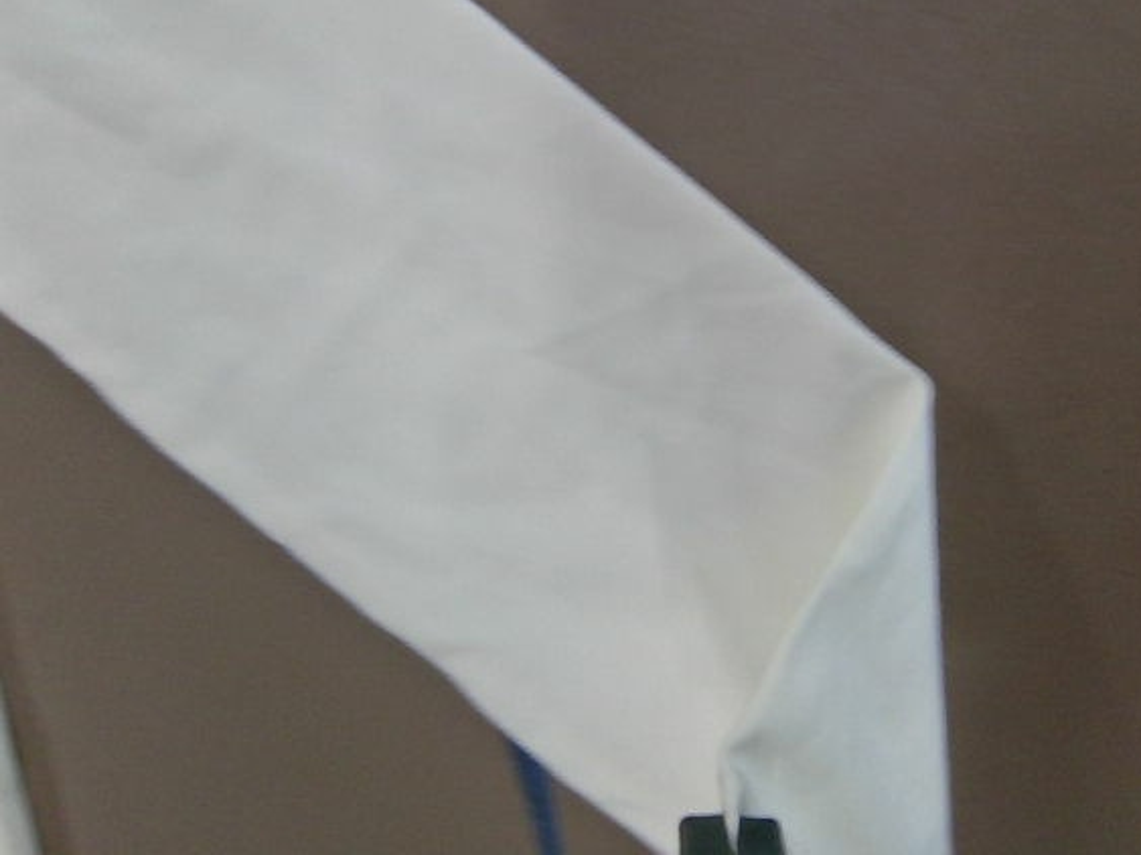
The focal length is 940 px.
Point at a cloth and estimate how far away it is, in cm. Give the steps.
Pixel: (331, 236)
Edges: (311, 568), (654, 153)
Size in pixels = √((654 - 311)² + (568 - 153)²) = 538 px
Real size ≈ 13.3 cm
Distance = focal length × real size / size in pixels = 940 × 13.3 / 538 = 23.2 cm
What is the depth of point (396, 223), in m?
0.22
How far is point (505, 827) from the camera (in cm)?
22.7
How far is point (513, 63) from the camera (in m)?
0.21
